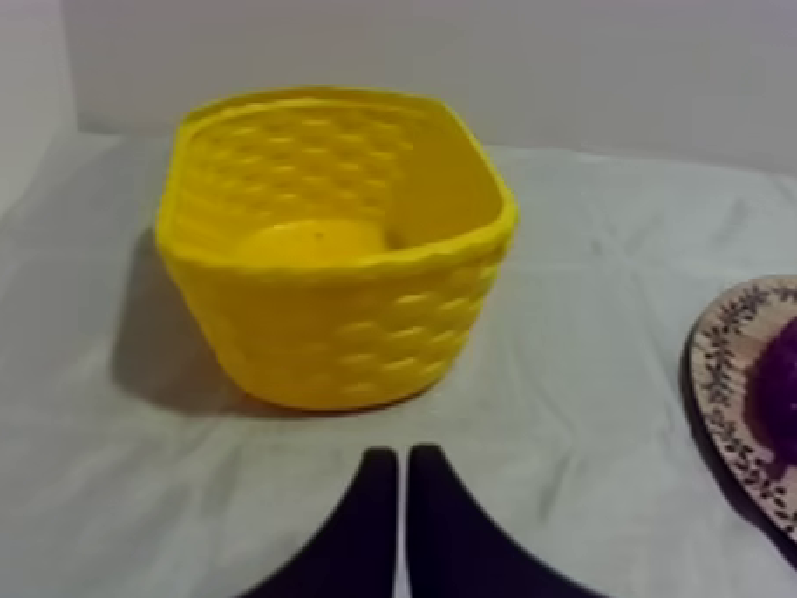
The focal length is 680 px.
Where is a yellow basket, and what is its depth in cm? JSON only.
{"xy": [339, 210], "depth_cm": 53.8}
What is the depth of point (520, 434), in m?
0.380
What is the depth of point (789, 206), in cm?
63.5
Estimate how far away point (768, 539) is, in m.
0.319
